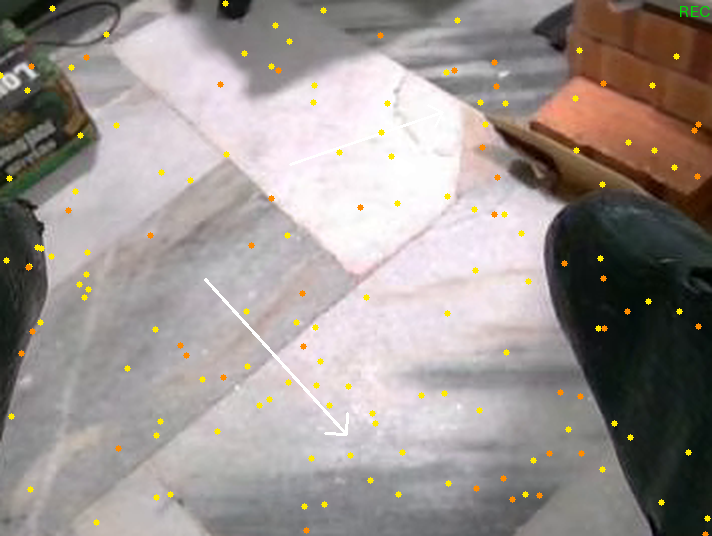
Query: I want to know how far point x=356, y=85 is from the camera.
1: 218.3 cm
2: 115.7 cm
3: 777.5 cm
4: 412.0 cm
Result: 2
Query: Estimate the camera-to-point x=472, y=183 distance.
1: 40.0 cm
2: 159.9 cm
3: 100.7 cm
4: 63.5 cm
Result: 3
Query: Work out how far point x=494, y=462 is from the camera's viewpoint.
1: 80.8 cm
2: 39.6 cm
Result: 1
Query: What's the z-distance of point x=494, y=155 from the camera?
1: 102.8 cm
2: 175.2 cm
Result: 1
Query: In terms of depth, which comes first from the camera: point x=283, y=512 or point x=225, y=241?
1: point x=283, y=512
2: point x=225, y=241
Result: 1
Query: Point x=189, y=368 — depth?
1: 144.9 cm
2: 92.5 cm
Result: 2
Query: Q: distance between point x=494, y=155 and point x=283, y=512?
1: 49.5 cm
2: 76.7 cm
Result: 1
